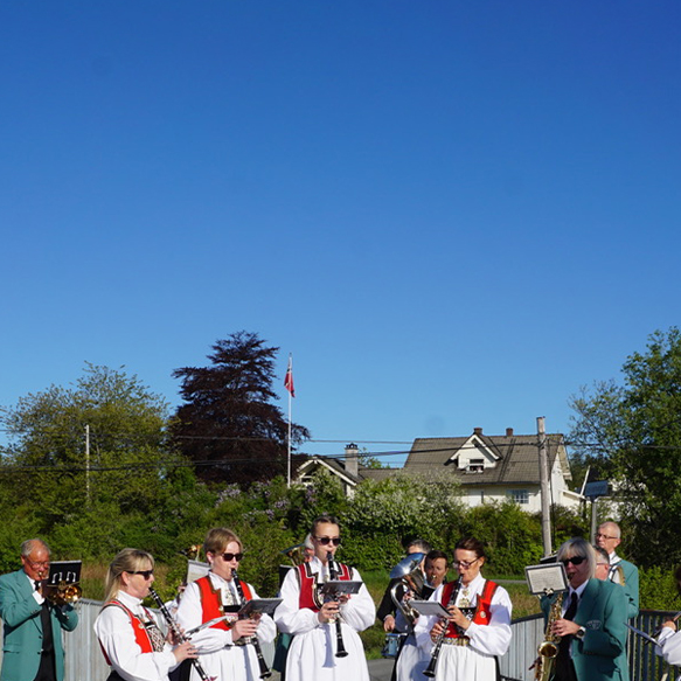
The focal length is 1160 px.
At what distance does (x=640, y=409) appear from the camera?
4982 centimetres

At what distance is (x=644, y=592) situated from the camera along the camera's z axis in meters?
15.4

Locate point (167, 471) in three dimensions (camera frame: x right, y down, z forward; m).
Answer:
(-8.07, 6.15, 54.46)

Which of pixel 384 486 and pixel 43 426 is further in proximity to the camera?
pixel 43 426

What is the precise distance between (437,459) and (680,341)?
30621mm

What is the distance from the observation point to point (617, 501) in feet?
167

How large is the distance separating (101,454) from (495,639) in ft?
164

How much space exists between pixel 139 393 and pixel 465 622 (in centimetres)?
5231

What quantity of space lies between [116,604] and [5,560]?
103ft

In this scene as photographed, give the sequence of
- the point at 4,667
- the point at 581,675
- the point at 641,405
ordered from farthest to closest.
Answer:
the point at 641,405 → the point at 4,667 → the point at 581,675

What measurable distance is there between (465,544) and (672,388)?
44112 millimetres

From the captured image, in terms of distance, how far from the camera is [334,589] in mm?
7508

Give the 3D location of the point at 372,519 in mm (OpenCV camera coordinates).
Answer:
(1206, 6832, 44191)

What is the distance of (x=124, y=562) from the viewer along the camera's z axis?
681 cm

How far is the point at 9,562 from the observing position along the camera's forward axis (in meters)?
35.5

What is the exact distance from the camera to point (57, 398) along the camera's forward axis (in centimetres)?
5848

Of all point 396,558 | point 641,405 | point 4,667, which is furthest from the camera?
point 641,405

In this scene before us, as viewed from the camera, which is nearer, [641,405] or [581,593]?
[581,593]

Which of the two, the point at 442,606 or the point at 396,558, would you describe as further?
the point at 396,558

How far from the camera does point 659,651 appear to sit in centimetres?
692

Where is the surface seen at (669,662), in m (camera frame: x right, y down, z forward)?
(2.00, 1.96, 6.98)

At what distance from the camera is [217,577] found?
24.6 ft

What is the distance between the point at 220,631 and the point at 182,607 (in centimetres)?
32
